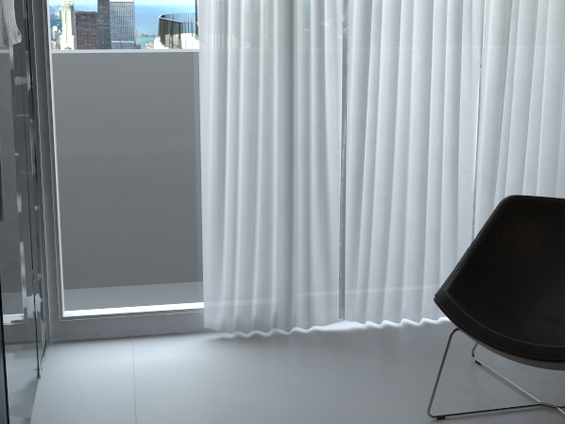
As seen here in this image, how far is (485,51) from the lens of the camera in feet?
11.8

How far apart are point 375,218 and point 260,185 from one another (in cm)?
55

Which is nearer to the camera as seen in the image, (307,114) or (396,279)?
(307,114)

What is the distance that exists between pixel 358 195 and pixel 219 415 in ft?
3.77

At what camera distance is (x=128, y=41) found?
11.2 ft

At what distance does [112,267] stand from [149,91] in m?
0.78

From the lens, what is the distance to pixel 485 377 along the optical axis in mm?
3281

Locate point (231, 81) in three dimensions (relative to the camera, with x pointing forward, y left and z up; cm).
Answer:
(344, 21, 54)

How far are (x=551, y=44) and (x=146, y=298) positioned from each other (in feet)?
6.92

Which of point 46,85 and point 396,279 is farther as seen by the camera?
point 396,279

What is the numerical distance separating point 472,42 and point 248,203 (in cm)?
119

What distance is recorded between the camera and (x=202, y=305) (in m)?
3.73

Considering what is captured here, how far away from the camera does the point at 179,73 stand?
3.49 m

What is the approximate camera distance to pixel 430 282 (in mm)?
3811

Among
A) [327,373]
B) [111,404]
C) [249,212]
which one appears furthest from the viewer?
[249,212]

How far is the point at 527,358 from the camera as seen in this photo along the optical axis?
263cm

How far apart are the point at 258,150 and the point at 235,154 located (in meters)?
0.10

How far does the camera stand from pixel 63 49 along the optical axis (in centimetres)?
338

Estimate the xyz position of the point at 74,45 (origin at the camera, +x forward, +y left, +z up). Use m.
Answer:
(3.38, 0.85, 0.68)

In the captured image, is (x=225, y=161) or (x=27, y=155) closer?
(x=27, y=155)

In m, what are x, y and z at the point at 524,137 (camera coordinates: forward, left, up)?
(3.69, -1.07, 0.33)

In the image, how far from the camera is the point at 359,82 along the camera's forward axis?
3.51m

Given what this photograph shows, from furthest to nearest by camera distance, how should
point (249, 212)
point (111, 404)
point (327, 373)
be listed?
point (249, 212)
point (327, 373)
point (111, 404)
